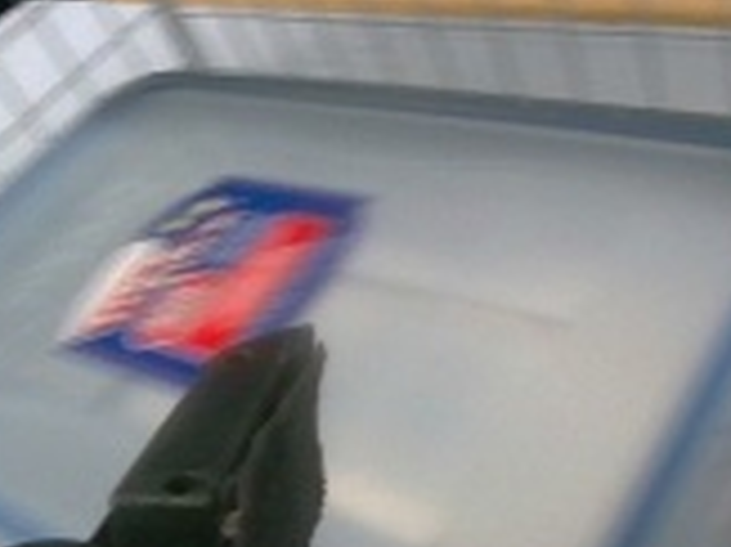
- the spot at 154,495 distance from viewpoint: 7.1 centimeters
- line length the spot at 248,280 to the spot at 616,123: 7.4 centimeters
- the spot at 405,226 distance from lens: 18.0 centimeters
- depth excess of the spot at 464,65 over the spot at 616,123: 18.9 centimeters
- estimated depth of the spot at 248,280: 18.9 centimeters
